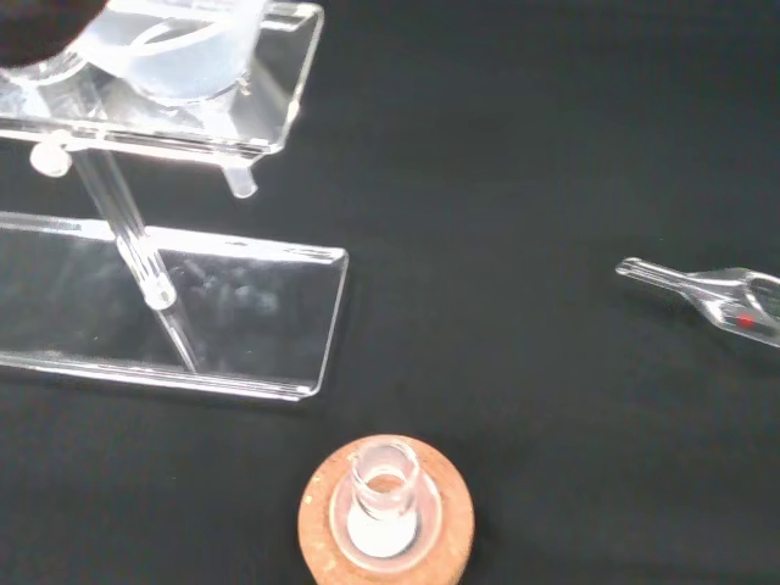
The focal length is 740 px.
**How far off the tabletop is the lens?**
about 14.5 inches

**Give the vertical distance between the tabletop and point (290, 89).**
about 7.1 inches

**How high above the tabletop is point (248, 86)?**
about 7.1 inches

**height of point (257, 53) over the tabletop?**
about 7.1 inches

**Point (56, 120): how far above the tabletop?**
about 7.0 inches

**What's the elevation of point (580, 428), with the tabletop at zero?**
about 0.0 inches

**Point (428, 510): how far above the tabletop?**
about 1.2 inches

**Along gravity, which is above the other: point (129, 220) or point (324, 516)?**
point (129, 220)

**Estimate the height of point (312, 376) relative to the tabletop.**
about 0.0 inches

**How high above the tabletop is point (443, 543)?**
about 1.1 inches

